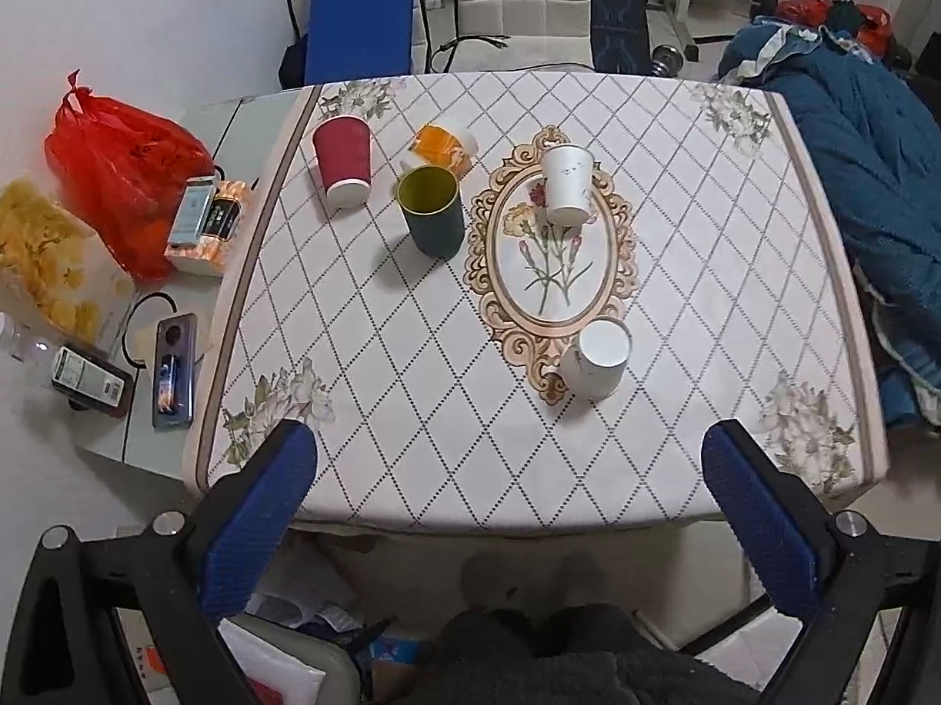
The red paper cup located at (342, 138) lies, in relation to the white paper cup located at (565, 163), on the left side of it in the image.
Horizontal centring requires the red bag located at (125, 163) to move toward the right.
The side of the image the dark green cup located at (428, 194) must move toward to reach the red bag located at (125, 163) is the left.
